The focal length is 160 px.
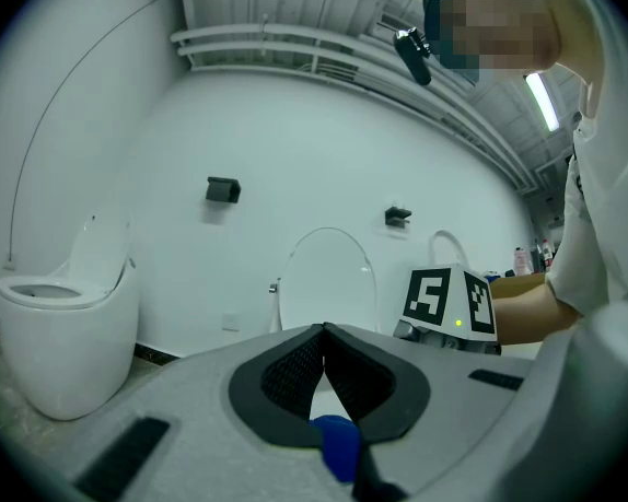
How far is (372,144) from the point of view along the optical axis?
1160 mm

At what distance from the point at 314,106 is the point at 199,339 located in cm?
185.7

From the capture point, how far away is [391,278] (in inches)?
39.07

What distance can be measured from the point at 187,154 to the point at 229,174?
382 millimetres

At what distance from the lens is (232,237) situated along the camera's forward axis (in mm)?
854

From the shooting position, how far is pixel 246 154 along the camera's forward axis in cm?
94.4

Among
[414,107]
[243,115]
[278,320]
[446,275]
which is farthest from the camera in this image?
[414,107]

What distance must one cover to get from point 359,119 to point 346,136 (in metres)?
0.31

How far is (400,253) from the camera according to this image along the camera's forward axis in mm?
1039

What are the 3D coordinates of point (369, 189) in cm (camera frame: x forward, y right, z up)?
(107.2, 38.5, 42.6)

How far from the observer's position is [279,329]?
502 millimetres

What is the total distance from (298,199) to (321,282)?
1.895 ft

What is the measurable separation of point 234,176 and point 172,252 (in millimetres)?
578

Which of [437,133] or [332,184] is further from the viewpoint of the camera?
[437,133]

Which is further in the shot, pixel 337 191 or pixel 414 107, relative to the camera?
pixel 414 107

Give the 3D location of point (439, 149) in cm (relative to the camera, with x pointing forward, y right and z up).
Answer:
(137.8, 139.5, 112.1)

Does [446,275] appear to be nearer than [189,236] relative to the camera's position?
Yes

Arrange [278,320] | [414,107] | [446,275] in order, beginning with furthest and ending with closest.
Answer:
[414,107]
[278,320]
[446,275]

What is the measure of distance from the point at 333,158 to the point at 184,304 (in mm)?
1303

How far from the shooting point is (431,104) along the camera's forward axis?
4.016 feet

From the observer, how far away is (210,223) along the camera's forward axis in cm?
84.2

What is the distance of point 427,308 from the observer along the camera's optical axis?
0.13m

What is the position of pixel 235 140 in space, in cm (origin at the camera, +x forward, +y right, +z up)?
(94.5, -54.5, 75.7)
